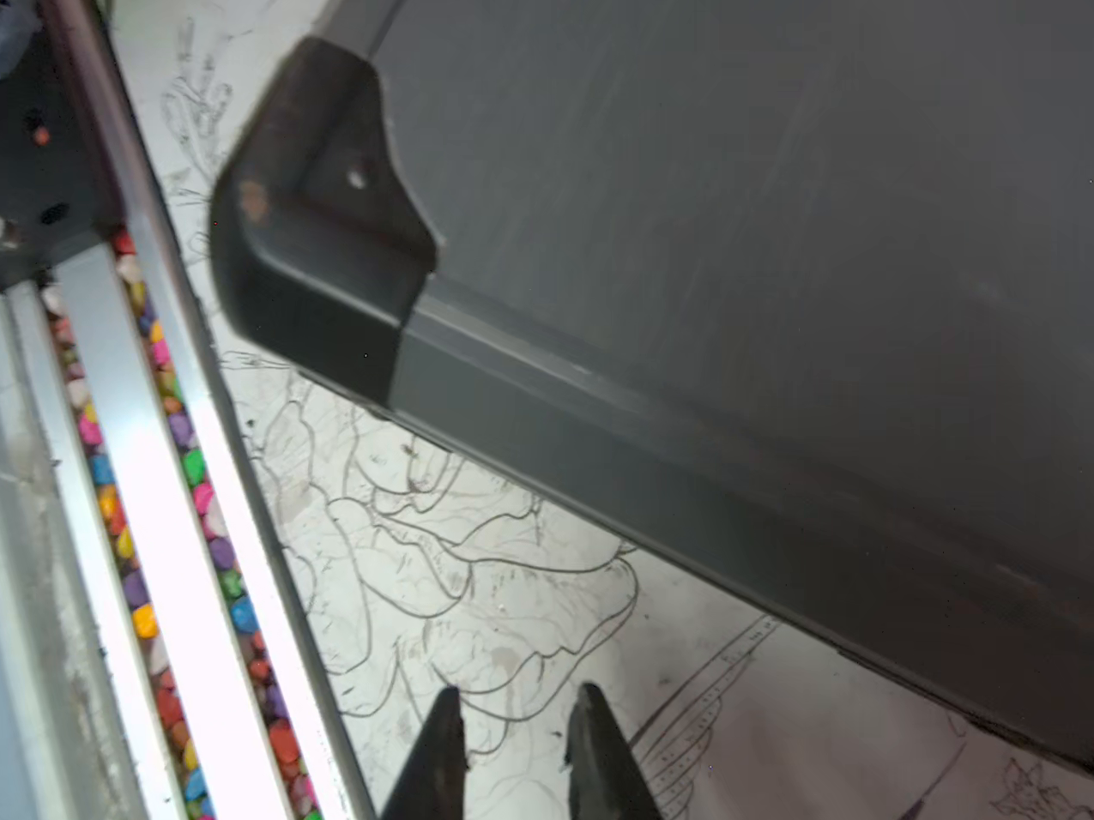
What's the actual width across the black corner cap at (320, 242)? [inches] Format: JSON
Answer:
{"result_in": 1.6}
